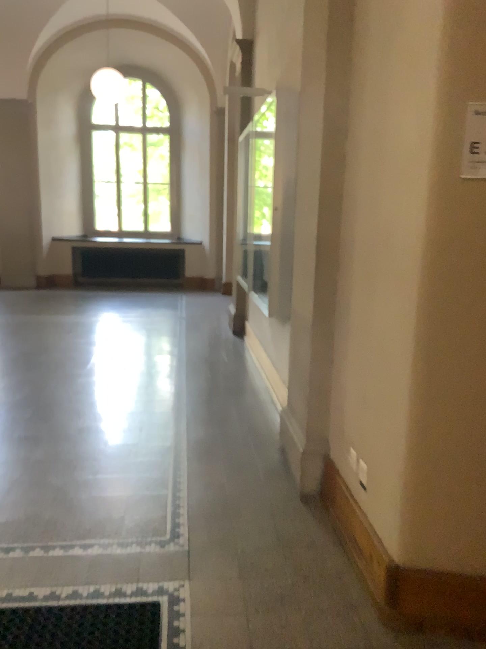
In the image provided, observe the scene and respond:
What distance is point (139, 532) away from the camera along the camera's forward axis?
2414 mm

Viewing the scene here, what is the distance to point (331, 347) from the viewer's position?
2.68 metres

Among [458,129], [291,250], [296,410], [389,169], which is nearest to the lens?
[458,129]

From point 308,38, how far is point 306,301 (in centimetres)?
128

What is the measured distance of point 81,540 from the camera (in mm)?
2350

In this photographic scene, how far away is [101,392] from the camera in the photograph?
4.20 meters

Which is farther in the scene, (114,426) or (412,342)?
(114,426)

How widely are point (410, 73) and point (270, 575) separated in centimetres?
190

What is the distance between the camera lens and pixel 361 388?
2289 mm

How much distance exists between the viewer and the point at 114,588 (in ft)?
6.77

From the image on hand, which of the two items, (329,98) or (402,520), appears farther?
(329,98)

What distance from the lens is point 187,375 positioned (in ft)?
15.4

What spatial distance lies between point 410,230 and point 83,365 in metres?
3.79

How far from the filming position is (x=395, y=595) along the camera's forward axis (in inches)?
75.5

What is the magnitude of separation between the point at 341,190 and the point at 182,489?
1.68m

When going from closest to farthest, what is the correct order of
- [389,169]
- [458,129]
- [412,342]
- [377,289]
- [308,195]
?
[458,129], [412,342], [389,169], [377,289], [308,195]

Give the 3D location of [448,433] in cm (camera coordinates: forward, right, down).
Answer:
(181, 69, 39)

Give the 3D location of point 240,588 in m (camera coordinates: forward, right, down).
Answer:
(2.06, -0.01, 1.02)

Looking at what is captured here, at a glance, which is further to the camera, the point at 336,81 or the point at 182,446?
the point at 182,446

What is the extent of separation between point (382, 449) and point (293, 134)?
1947 mm

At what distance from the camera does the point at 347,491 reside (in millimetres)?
2398

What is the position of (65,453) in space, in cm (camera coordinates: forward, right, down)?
(317, -102, 79)

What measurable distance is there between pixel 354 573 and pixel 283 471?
91cm
